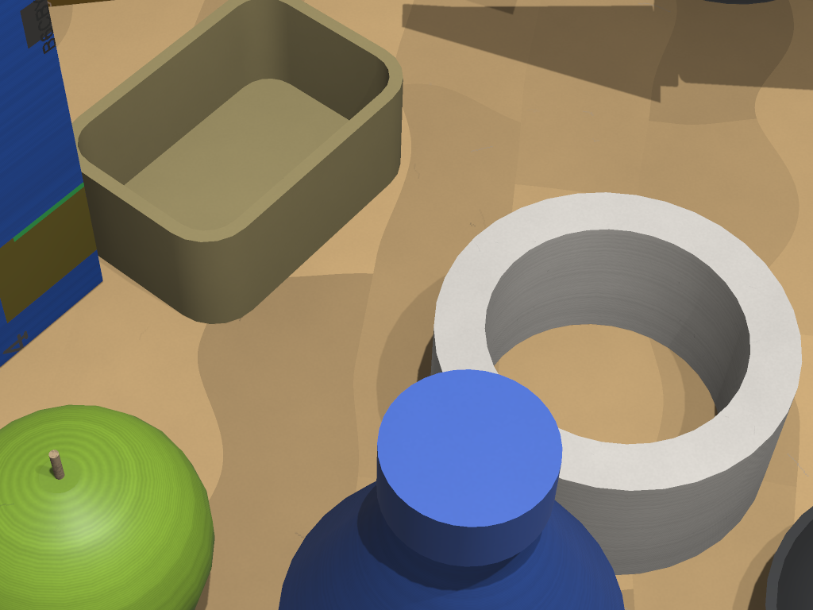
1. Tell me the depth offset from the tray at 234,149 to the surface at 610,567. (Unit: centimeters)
-25.2
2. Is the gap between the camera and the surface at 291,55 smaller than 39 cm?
no
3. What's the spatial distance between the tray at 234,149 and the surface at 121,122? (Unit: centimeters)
4.7
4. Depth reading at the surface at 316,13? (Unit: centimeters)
56.0
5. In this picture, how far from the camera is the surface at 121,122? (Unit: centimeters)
54.1
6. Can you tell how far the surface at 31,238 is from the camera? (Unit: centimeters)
49.5
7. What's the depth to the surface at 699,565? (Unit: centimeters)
48.3
